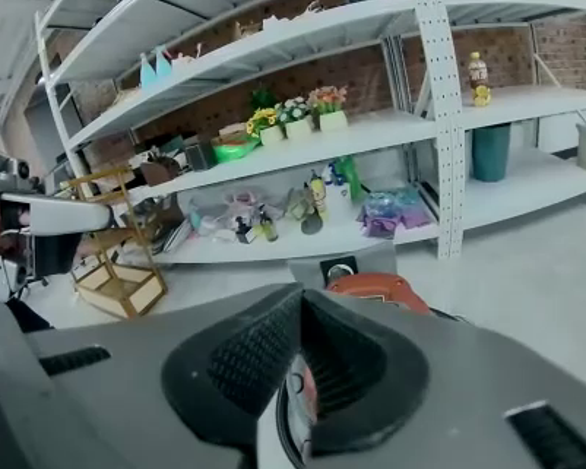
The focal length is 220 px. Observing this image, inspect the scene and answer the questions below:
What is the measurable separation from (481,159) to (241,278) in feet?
4.58

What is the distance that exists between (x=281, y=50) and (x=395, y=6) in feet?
1.68

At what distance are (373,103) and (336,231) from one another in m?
0.82

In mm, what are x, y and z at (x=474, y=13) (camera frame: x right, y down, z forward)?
(861, -971, 511)

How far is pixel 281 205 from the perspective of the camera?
138.5 centimetres

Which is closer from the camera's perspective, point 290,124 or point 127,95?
point 290,124

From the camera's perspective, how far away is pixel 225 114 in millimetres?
1334

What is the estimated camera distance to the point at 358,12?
1.399 ft

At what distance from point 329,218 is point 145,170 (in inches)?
36.05

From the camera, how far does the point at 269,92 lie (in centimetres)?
96.9

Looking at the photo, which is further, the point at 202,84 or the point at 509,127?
the point at 202,84

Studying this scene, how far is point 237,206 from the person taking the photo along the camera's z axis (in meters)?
1.39

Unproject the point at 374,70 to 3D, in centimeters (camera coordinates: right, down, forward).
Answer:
(47.7, -92.7, 100.0)

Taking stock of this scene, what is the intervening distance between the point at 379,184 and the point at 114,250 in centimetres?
220.8

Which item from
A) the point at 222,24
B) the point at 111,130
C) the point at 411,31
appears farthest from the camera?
the point at 111,130

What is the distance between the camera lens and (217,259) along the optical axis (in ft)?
3.85

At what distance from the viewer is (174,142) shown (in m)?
1.23

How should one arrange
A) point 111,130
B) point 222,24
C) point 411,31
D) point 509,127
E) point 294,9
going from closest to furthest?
point 509,127
point 411,31
point 294,9
point 222,24
point 111,130

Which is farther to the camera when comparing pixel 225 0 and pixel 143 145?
pixel 143 145

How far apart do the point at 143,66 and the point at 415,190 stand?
1428 millimetres

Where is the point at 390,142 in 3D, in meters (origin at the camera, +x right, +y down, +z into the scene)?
(0.331, -0.299, 0.657)

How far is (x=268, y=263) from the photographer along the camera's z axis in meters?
1.28

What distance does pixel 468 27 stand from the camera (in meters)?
0.67
